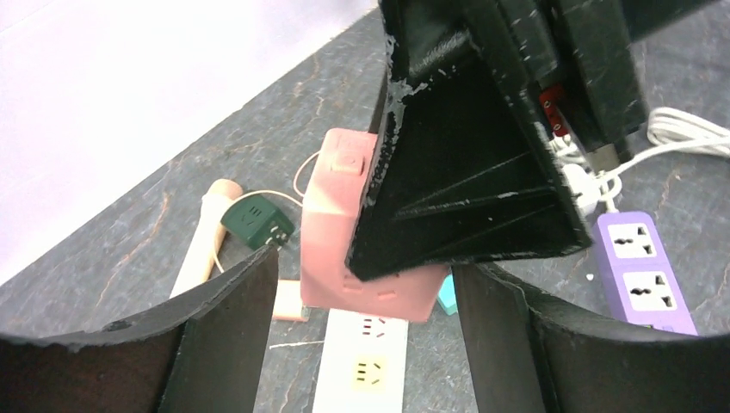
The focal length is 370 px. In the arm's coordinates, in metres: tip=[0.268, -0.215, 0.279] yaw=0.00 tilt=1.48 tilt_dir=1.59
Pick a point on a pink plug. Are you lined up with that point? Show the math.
Pink plug: pixel (399, 296)
Where the gripper would land if lowered vertically: (366, 253)
Error right in the picture ≈ 0.009 m
Error up in the picture ≈ -0.011 m
Picture right, in the arm's axes = (cos(yaw), sin(yaw)) = (cos(0.00), sin(0.00)) = (1.000, 0.000)
Picture up, in the arm's axes = (-sin(yaw), cos(yaw)) = (0.000, 1.000)
Move = error right * picture right + error up * picture up = 0.009 * (1.000, 0.000) + (-0.011) * (0.000, 1.000) = (0.009, -0.011) m
New position = tip + move = (0.268, -0.215) + (0.009, -0.011) = (0.277, -0.226) m
Length of the move = sqrt(0.009^2 + (-0.011)^2) = 0.014 m
Lined up (within 0.02 m)? 0.014 < 0.02, so yes
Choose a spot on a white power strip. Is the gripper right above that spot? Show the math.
White power strip: pixel (361, 379)
Where the gripper would land if lowered vertically: (366, 253)
Error right in the picture ≈ -0.060 m
Error up in the picture ≈ -0.005 m
Picture right, in the arm's axes = (cos(yaw), sin(yaw)) = (cos(0.00), sin(0.00)) = (1.000, 0.000)
Picture up, in the arm's axes = (-sin(yaw), cos(yaw)) = (0.000, 1.000)
Move = error right * picture right + error up * picture up = -0.060 * (1.000, 0.000) + (-0.005) * (0.000, 1.000) = (-0.060, -0.005) m
New position = tip + move = (0.268, -0.215) + (-0.060, -0.005) = (0.208, -0.220) m
Length of the move = sqrt((-0.060)^2 + (-0.005)^2) = 0.060 m
Lined up (within 0.02 m)? 0.060 >= 0.02, so no
